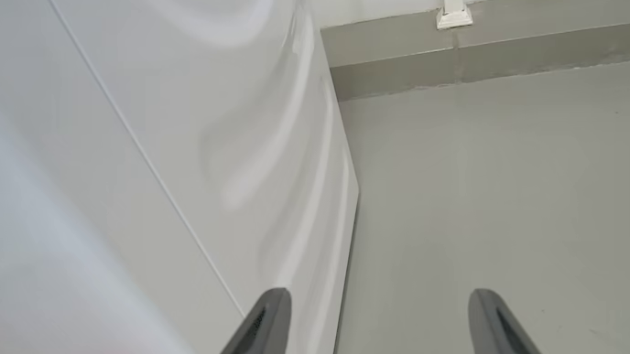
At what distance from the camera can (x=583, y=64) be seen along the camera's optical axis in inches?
33.38

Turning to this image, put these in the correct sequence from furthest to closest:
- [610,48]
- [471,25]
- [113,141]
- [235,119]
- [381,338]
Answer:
1. [471,25]
2. [610,48]
3. [381,338]
4. [235,119]
5. [113,141]

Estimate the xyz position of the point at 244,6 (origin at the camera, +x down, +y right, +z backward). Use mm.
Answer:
(-130, -53, -368)

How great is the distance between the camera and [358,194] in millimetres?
723

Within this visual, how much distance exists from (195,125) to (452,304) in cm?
37.3

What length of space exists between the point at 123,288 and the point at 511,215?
527mm

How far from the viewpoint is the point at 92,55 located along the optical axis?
0.679 feet

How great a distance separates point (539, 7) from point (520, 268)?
69.2 cm

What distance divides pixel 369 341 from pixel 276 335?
1.464 ft

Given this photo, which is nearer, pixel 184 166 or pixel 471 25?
pixel 184 166

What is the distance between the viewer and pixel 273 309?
0.300 feet

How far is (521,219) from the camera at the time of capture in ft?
1.919

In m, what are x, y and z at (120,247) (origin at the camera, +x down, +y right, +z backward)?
(0.032, -0.086, -0.207)

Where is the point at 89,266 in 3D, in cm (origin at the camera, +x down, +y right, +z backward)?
(3.9, -9.6, -20.0)

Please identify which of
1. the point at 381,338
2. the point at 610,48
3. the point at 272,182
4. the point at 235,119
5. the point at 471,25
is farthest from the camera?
the point at 471,25

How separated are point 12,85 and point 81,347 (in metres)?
0.146

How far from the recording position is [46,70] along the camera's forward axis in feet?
0.601

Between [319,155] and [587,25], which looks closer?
[319,155]

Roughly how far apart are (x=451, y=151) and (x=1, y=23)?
2.193ft

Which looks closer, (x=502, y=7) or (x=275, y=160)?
(x=275, y=160)

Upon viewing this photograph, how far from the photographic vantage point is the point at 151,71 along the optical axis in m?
0.245

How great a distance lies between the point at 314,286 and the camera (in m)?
0.454

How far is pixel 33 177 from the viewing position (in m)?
0.175
